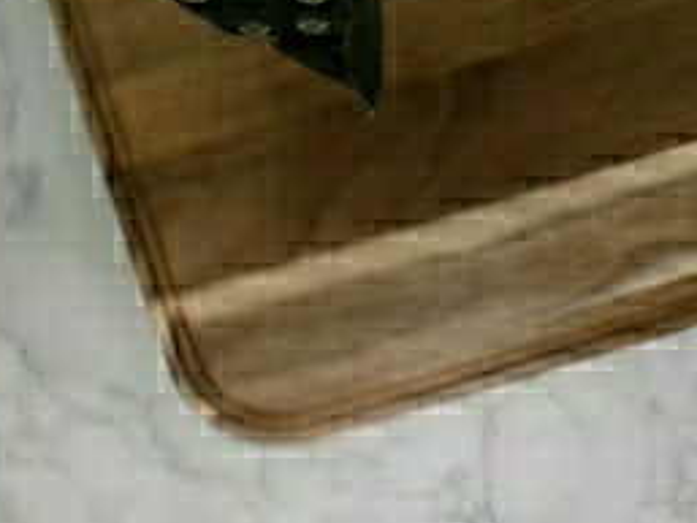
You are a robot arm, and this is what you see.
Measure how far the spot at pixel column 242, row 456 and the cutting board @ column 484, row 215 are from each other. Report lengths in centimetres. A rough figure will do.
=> The estimated distance from the cutting board @ column 484, row 215 to the spot at pixel column 242, row 456 is 17 centimetres.
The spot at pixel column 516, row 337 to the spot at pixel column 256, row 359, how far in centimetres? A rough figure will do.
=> The direct distance between the spot at pixel column 516, row 337 and the spot at pixel column 256, row 359 works out to 13 centimetres.
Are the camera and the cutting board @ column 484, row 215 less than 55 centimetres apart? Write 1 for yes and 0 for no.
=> 1
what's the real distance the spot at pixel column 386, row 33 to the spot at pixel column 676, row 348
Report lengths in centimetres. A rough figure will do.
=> From the spot at pixel column 386, row 33 to the spot at pixel column 676, row 348 it is 22 centimetres.
